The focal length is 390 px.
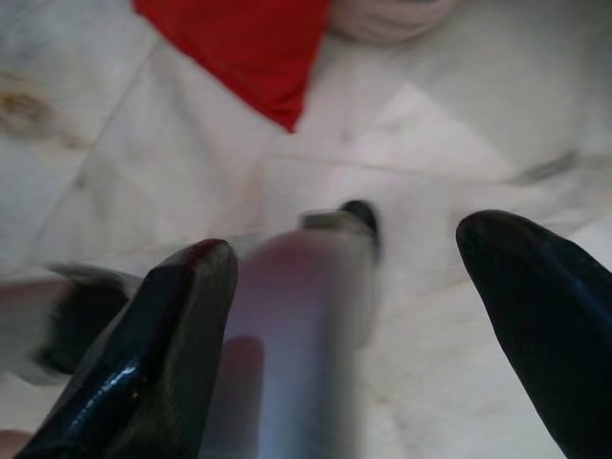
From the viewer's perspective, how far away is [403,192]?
0.587 metres

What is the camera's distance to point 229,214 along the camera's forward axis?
0.647 meters

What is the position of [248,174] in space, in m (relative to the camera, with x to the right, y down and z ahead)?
(-0.093, -0.083, 0.635)

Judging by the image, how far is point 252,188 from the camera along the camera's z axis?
2.084ft

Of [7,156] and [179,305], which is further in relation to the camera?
[7,156]

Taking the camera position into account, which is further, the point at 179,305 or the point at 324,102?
the point at 324,102

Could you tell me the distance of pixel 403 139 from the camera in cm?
58.2

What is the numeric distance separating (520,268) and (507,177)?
55.5 cm

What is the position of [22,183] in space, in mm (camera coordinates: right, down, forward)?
(-623, -92, 847)

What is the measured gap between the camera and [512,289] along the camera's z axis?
7.9 cm

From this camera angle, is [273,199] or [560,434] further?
[273,199]

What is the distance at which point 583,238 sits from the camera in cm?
55.0

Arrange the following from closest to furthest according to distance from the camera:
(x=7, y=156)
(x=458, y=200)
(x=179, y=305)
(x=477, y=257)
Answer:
1. (x=179, y=305)
2. (x=477, y=257)
3. (x=458, y=200)
4. (x=7, y=156)

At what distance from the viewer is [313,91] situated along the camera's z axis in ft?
1.980

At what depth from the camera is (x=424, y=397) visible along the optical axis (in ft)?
1.979

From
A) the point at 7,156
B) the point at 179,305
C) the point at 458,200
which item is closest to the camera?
the point at 179,305

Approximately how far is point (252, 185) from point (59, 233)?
485 mm

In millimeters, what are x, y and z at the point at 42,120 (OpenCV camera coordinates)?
(-569, -228, 832)

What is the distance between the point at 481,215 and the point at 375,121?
0.518 m

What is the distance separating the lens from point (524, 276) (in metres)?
0.075

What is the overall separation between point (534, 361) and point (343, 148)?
1.794ft

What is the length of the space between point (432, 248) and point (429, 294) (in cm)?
7.1
